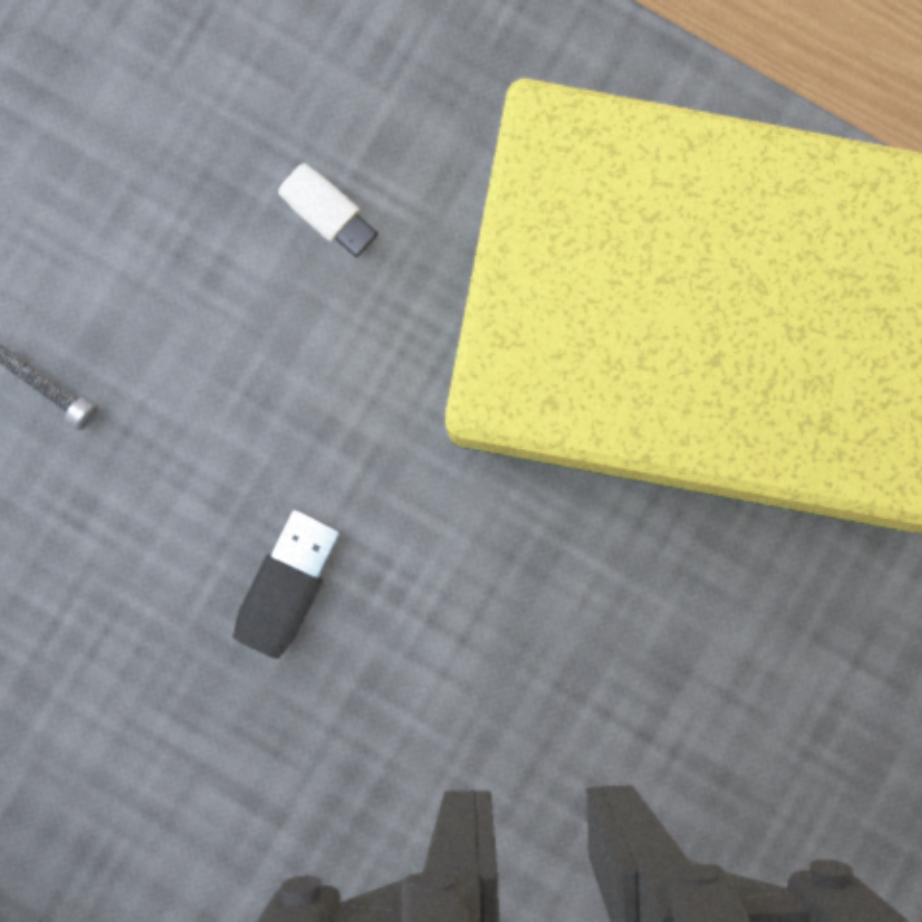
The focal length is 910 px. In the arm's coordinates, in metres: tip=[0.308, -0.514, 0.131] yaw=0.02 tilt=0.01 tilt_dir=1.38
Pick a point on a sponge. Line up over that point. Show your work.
Sponge: pixel (753, 312)
Going straight down, the gripper lands at: (513, 712)
Gap right in the image ~ 0.049 m
Gap up in the image ~ 0.087 m
Image right, in the arm's axes = (cos(yaw), sin(yaw)) = (cos(0.02), sin(0.02)) = (1.000, 0.020)
Image up, in the arm's axes = (-sin(yaw), cos(yaw)) = (-0.020, 1.000)
Move = gap right * image right + gap up * image up = 0.049 * (1.000, 0.020) + 0.087 * (-0.020, 1.000) = (0.047, 0.088) m
Target = tip + move = (0.308, -0.514) + (0.047, 0.088) = (0.355, -0.426) m
Distance to move = sqrt(0.047**2 + 0.088**2) = 0.100 m
Lined up before moving (within 0.02 m)? 0.100 >= 0.02, so no
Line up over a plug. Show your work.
Plug: pixel (285, 586)
Going straight down, the gripper lands at: (513, 712)
Gap right in the image ~ -0.052 m
Gap up in the image ~ 0.032 m
Image right, in the arm's axes = (cos(yaw), sin(yaw)) = (cos(0.02), sin(0.02)) = (1.000, 0.020)
Image up, in the arm's axes = (-sin(yaw), cos(yaw)) = (-0.020, 1.000)
Move = gap right * image right + gap up * image up = -0.052 * (1.000, 0.020) + 0.032 * (-0.020, 1.000) = (-0.053, 0.031) m
Target = tip + move = (0.308, -0.514) + (-0.053, 0.031) = (0.255, -0.483) m
Distance to move = sqrt((-0.053)**2 + 0.031**2) = 0.061 m
Lined up before moving (within 0.02 m)? 0.061 >= 0.02, so no
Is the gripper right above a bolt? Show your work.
Bolt: pixel (45, 387)
Going straight down, the gripper lands at: (513, 712)
Gap right in the image ~ -0.108 m
Gap up in the image ~ 0.080 m
Image right, in the arm's axes = (cos(yaw), sin(yaw)) = (cos(0.02), sin(0.02)) = (1.000, 0.020)
Image up, in the arm's axes = (-sin(yaw), cos(yaw)) = (-0.020, 1.000)
Move = gap right * image right + gap up * image up = -0.108 * (1.000, 0.020) + 0.080 * (-0.020, 1.000) = (-0.110, 0.078) m
Target = tip + move = (0.308, -0.514) + (-0.110, 0.078) = (0.198, -0.436) m
Distance to move = sqrt((-0.110)**2 + 0.078**2) = 0.135 m
Lined up (within 0.02 m)? 0.135 >= 0.02, so no
